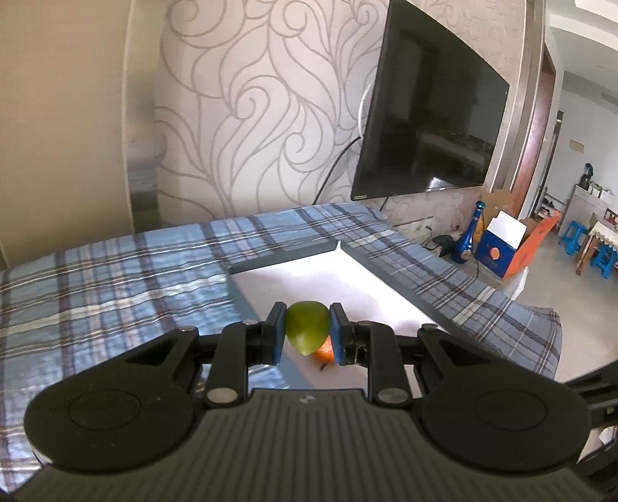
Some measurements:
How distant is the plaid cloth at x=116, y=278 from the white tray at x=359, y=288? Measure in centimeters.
32.3
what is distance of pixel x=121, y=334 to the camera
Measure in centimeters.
24.8
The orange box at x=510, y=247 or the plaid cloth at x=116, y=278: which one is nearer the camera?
plaid cloth
